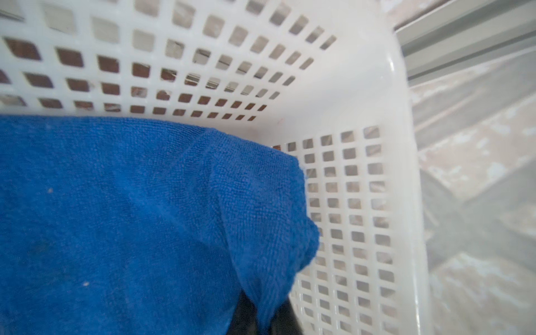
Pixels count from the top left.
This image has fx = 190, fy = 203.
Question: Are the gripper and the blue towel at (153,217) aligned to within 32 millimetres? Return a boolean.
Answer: false

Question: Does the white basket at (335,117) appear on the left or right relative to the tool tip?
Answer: Right, I think.

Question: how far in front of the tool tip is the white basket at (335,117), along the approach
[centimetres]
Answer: I'd say 6.2 centimetres.

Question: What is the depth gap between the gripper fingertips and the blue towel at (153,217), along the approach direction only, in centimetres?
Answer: It's 1.1 centimetres.

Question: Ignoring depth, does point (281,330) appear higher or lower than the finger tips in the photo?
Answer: In the photo, point (281,330) appears lower than the finger tips.

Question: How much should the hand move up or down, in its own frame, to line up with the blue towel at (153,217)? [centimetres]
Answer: The gripper should go 2.7 centimetres up.

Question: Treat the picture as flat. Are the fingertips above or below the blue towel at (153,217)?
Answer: The fingertips appear below the blue towel at (153,217) in the picture.

